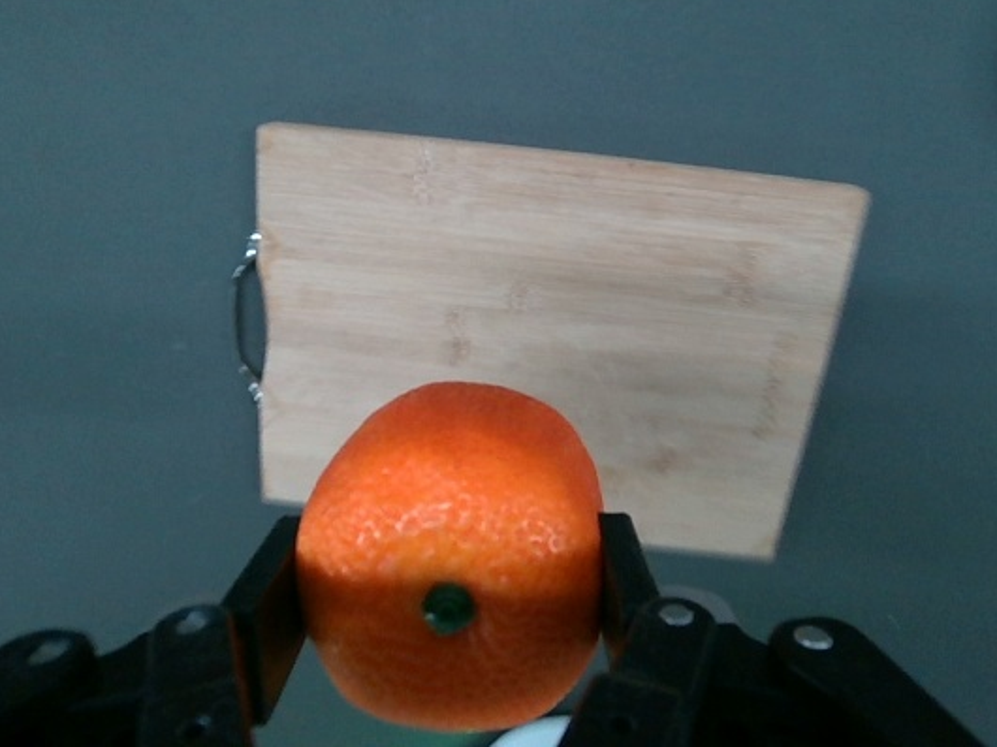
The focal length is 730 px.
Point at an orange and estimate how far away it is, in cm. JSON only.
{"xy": [448, 540], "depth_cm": 13.0}
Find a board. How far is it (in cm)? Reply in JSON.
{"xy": [661, 300], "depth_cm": 41.4}
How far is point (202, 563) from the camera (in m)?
0.497
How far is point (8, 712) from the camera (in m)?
0.092
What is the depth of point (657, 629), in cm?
11.0
